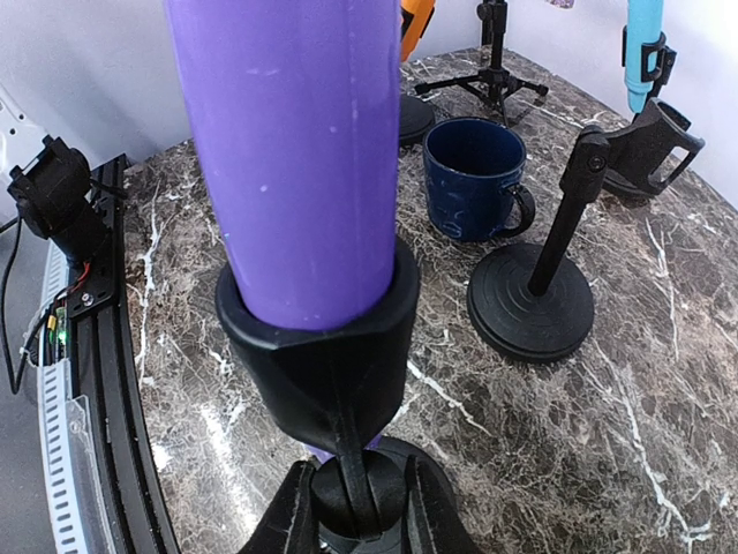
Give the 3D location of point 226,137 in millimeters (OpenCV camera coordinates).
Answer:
(-18, -19, 50)

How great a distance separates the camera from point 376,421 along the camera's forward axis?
0.088m

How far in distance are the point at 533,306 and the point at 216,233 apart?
0.319m

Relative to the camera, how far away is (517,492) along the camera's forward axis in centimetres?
22.8

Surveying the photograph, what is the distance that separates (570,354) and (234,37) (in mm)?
316

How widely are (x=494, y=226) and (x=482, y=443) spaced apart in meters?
0.186

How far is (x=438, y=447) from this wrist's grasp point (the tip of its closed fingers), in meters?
0.183

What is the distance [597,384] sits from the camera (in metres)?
0.263

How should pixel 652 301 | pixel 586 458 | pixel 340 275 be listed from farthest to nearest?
1. pixel 652 301
2. pixel 586 458
3. pixel 340 275

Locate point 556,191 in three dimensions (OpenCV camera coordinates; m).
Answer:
(0.217, -0.095, 0.388)

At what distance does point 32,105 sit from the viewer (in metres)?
0.409

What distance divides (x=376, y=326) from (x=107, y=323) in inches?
14.89

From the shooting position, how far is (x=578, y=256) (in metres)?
0.335

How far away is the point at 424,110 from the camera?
1.555 ft

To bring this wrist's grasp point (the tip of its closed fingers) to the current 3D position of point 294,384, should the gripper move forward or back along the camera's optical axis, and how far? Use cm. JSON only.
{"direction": "back", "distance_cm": 1.9}

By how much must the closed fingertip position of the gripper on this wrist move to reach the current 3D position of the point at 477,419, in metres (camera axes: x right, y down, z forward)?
(0.086, 0.050, 0.170)

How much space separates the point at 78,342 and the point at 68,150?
197 millimetres

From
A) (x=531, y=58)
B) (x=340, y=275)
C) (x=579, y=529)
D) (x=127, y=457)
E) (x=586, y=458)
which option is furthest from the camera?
(x=531, y=58)

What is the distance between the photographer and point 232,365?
0.309 m

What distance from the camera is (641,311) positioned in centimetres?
29.2

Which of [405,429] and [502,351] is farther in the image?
[502,351]

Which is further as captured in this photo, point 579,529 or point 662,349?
point 662,349

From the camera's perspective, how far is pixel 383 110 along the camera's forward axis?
5.3cm

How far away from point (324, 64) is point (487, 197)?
0.284 meters

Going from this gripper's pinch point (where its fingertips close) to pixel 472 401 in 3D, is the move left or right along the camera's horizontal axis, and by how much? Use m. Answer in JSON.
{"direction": "right", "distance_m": 0.083}

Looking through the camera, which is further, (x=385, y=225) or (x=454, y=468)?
(x=454, y=468)

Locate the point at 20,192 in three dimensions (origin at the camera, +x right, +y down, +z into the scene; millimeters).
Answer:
(-327, -83, 278)
